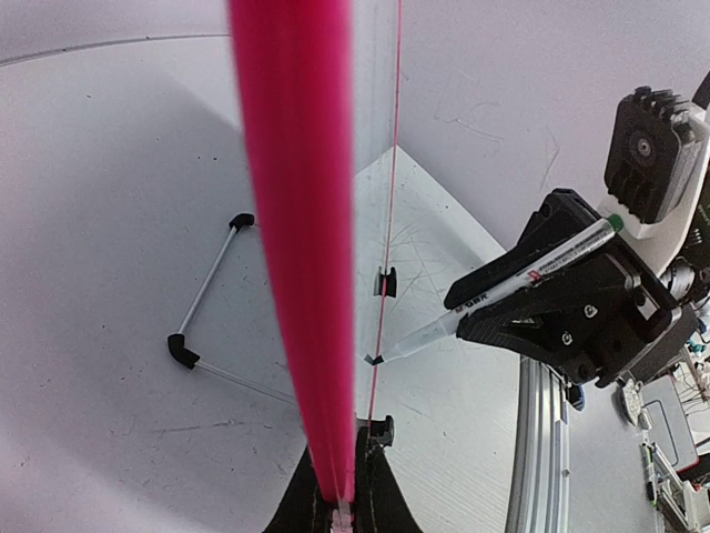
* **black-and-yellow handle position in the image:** No black-and-yellow handle in this image
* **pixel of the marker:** (x=521, y=283)
